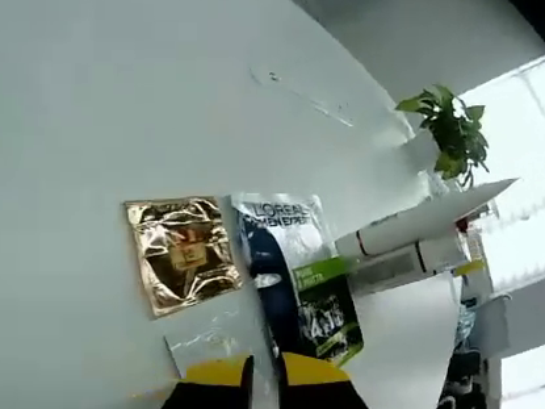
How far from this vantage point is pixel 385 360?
265 millimetres

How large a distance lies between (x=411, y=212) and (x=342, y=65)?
2.239 feet

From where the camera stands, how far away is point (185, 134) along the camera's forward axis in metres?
0.187

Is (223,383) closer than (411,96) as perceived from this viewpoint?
Yes

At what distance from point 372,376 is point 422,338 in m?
0.213

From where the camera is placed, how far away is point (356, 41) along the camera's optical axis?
238.8 centimetres

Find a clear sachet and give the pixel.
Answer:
[204, 351]

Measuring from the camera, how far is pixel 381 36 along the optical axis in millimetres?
2224

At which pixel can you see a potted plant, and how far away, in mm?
(447,132), 839 mm

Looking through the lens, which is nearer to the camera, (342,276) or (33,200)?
(33,200)

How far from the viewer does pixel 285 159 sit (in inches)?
10.56

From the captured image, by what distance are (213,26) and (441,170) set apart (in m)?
0.881

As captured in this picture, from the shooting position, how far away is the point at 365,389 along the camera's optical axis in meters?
0.218

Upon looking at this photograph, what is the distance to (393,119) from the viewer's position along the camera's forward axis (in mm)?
1030

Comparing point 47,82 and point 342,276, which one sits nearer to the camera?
point 47,82

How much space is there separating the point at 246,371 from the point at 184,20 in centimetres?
32.8

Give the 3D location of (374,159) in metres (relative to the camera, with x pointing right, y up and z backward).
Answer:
(0.201, 0.090, -0.517)

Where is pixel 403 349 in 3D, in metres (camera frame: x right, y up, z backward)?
(0.183, -0.193, -0.311)

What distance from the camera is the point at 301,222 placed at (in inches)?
9.19
